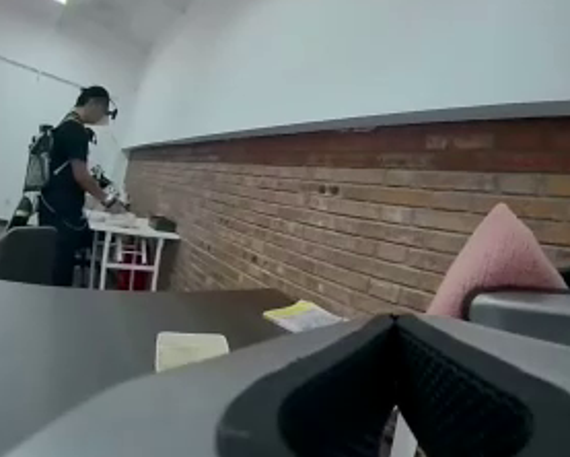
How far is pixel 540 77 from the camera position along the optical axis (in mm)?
446

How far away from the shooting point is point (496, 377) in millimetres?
62

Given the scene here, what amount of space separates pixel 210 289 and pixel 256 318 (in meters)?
0.95

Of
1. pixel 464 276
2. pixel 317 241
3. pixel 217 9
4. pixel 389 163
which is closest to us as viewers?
pixel 464 276

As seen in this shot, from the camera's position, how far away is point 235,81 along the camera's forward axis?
5.519 ft

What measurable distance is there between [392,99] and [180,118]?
2.07 meters

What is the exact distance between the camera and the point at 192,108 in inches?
87.53

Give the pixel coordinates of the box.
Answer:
(190, 353)

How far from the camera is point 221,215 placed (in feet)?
6.27

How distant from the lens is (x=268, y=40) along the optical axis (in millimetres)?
1452

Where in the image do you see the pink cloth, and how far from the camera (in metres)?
(501, 254), 0.106 metres

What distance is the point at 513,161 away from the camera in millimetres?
620

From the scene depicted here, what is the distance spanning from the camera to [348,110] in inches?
35.82

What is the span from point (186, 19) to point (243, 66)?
7.880 feet

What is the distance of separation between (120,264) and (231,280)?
3.403 ft

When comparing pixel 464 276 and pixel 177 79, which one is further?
pixel 177 79

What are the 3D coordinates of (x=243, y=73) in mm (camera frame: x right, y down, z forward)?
(-262, -831, 1612)

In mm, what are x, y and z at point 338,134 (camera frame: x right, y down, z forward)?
(196, -360, 1155)

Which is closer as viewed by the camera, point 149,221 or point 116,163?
point 149,221
